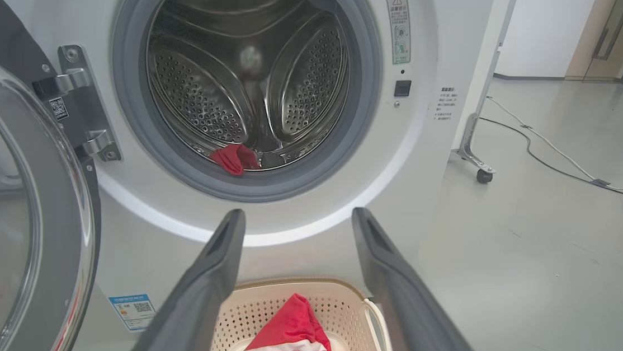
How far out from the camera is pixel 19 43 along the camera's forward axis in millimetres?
204

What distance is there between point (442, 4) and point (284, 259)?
426mm

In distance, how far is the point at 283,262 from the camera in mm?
485

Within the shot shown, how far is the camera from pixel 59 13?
24.7 cm

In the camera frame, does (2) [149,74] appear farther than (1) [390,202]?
No

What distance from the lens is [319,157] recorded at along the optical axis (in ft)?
1.328

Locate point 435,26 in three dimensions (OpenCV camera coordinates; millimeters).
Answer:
(145, -174, 329)

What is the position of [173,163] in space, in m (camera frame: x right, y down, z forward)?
(-0.187, -0.016, 0.359)

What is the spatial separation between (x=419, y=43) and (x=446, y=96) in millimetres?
81

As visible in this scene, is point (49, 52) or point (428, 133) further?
point (428, 133)

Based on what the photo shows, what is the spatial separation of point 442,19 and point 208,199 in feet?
1.242

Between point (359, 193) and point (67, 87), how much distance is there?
0.393 meters

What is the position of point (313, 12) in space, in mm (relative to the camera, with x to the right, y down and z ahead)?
(2, -203, 345)

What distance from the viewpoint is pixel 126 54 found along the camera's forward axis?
286mm

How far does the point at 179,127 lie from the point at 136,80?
89 millimetres

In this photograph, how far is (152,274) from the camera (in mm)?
425

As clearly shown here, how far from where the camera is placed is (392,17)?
0.325 m

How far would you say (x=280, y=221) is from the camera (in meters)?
0.442

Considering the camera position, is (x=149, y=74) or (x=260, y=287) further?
(x=260, y=287)

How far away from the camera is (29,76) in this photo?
0.218 metres

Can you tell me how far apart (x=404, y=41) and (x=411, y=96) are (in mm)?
70
